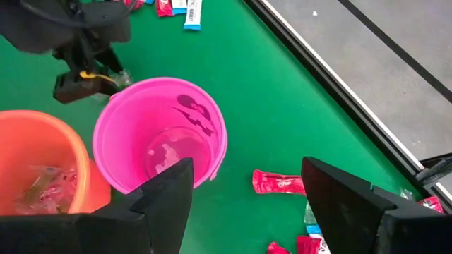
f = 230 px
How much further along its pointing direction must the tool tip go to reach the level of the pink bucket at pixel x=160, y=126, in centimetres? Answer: The pink bucket at pixel x=160, y=126 is 24.7 cm ahead.
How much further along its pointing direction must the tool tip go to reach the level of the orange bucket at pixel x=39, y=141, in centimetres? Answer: The orange bucket at pixel x=39, y=141 is 15.4 cm ahead.
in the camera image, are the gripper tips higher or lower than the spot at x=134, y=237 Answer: In the camera image, the gripper tips appear higher than the spot at x=134, y=237.
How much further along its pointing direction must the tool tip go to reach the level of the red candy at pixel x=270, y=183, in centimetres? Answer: The red candy at pixel x=270, y=183 is 19.6 cm ahead.
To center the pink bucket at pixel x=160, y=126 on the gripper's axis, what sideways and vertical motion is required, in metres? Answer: To center the pink bucket at pixel x=160, y=126 on the tool axis, the gripper moves 0.122 m to the left and 0.071 m down.
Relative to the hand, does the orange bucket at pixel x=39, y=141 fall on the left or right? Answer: Easy: left.
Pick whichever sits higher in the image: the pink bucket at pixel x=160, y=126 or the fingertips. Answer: In the image, the pink bucket at pixel x=160, y=126 appears higher than the fingertips.
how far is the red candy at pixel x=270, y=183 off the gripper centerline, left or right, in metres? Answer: It's 0.050 m to the right.
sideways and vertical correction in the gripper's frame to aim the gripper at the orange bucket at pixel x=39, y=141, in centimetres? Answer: Go 24.1 cm to the left and 5.6 cm down.
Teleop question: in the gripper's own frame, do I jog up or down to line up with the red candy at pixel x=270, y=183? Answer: In the tool frame, pointing straight at the red candy at pixel x=270, y=183 requires the gripper to move down.
